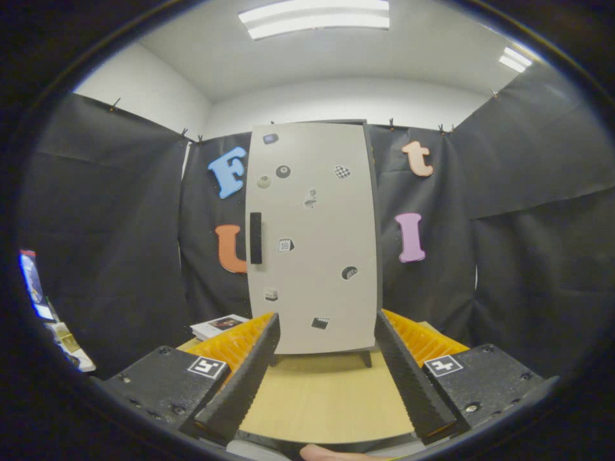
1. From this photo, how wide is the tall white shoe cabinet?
about 28.7 centimeters
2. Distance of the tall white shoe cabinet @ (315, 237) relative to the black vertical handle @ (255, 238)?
about 12.9 centimeters
